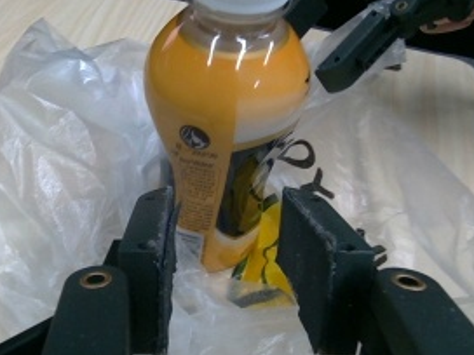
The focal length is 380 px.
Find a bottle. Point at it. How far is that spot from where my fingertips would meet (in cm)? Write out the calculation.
Where the fingertips would meet: at (227, 219), depth: about 11.4 cm
Bottle: at (227, 70), depth: about 11.4 cm
Ahead = object depth - fingertip depth = 11.4 - 11.4 = 0.0 cm
Right of the fingertips: about 0.0 cm
Down from the fingertips: about -4.5 cm
Straight-line distance = sqrt(ahead^2 + right^2 + down^2) = sqrt(0.0^2 + 0.0^2 + (-4.5)^2) = 4.5 cm
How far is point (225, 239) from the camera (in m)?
0.183
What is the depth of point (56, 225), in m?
0.173
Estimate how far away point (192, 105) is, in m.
0.119
